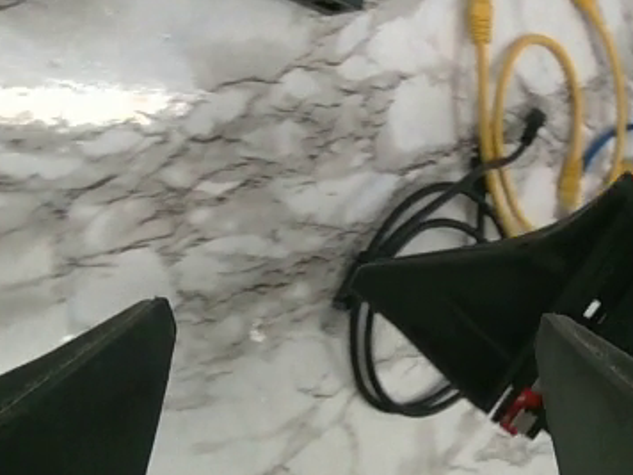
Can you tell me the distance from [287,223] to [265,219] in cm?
1.3

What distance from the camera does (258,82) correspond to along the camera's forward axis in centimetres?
31.5

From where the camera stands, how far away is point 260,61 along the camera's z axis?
1.034ft

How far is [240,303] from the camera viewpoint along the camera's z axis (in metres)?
0.319

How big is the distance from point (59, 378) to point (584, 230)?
0.187m

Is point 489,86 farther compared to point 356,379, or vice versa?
point 489,86

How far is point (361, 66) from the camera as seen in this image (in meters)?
0.354

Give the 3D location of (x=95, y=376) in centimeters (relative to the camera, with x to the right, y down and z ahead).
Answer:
(-3.5, 2.2, 11.3)

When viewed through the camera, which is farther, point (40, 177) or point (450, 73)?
point (450, 73)

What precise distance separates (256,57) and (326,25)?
44 mm

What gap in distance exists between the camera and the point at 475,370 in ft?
0.874

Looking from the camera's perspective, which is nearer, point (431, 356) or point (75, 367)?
point (75, 367)

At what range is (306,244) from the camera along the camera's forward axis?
34.0 cm

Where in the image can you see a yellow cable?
(575, 102)

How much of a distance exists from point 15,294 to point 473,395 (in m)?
0.172

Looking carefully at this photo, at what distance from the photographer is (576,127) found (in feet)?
1.594

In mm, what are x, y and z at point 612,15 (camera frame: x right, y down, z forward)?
(226, -170, 513)

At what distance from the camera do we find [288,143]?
1.080 feet
